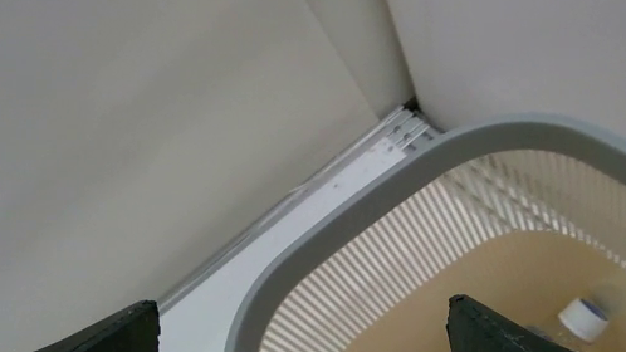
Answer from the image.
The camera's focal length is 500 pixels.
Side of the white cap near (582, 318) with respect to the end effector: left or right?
right
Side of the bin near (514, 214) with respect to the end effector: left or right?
right
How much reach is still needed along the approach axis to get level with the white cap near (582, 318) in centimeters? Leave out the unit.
11.2
